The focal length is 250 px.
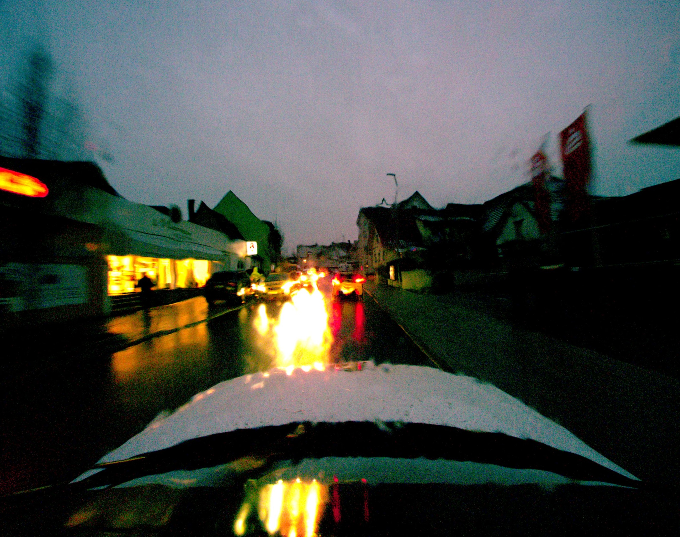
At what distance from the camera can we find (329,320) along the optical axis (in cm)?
762

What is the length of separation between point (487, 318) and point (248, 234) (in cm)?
3695

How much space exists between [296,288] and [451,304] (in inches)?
395

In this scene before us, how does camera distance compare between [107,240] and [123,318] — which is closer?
[123,318]

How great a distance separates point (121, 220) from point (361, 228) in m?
40.0

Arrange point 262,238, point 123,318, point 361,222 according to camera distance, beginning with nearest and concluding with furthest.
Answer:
1. point 123,318
2. point 262,238
3. point 361,222

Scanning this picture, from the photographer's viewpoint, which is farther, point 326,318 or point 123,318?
point 123,318

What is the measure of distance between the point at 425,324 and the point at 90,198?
1294 centimetres

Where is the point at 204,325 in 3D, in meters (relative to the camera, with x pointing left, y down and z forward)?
(6.62, 2.73, 12.00)

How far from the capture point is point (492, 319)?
662cm

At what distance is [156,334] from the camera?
673 centimetres

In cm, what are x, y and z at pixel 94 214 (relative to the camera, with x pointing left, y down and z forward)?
(973, -201, 988)

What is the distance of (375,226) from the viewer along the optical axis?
3490 cm

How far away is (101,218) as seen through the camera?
1016cm

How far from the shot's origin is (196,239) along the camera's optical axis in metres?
17.2

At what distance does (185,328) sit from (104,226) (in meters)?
6.62

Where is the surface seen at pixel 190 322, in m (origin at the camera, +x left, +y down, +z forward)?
(5.04, 1.79, 8.31)

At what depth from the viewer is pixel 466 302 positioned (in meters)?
9.54

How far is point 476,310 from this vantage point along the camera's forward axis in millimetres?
7773

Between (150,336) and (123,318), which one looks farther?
(123,318)

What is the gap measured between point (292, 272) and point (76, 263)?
929cm

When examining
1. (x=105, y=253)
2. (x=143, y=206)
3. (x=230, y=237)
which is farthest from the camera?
(x=230, y=237)

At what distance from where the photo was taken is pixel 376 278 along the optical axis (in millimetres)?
29114
